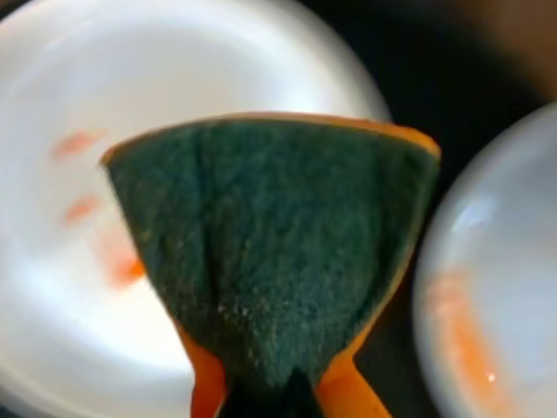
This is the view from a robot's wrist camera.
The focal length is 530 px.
Prompt: Which is more close to camera, the spot at x=283, y=62 or the spot at x=26, y=357?
Response: The spot at x=26, y=357

Prompt: Q: distance between the spot at x=343, y=383 and the spot at x=341, y=49 in inches?
Response: 7.7 in

Prompt: For this image, is the spot at x=341, y=49 less than 22 in away from the camera?
Response: Yep

Prompt: The spot at x=156, y=358 is further than the spot at x=343, y=383 by how much in inches?
Response: 4.9 in

Prompt: Not the pixel distance, the real one: how far is the spot at x=283, y=62 from the spot at x=304, y=88 in inches?
Response: 0.6 in

Prompt: At what distance from the camera does the spot at x=377, y=244 appear in inches?
Response: 3.6 in

